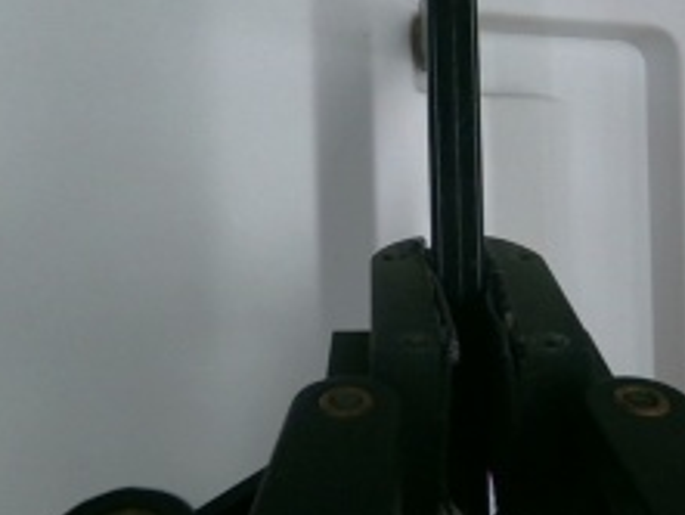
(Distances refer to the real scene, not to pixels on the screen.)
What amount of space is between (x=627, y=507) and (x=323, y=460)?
2.8cm

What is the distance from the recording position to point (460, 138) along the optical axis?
9.5cm

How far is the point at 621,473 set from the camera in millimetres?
61

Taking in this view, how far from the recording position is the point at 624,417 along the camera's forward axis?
68mm

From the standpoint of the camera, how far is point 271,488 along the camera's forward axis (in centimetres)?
6.1

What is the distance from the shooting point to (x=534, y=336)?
0.079 meters

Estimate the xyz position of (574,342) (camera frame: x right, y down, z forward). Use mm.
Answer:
(28, 10, 78)

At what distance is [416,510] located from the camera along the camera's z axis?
78 millimetres

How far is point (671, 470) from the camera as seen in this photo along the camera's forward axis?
0.059 m

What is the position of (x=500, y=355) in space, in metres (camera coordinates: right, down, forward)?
(0.020, 0.012, 0.082)

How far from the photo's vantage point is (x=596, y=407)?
0.069 metres

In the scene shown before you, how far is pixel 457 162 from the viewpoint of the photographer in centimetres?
9.6

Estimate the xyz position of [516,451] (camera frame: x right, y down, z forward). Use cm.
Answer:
(2.0, 2.3, 7.7)
